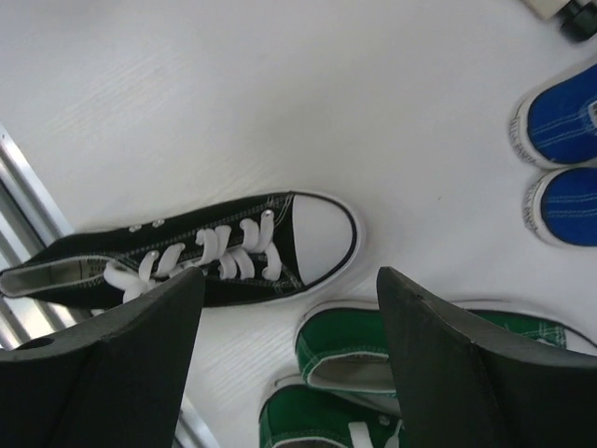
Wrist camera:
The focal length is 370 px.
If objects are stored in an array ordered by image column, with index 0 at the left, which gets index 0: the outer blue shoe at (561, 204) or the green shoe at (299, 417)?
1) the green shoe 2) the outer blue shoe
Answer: 1)
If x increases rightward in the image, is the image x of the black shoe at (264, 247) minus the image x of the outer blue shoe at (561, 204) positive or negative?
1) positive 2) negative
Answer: 2)
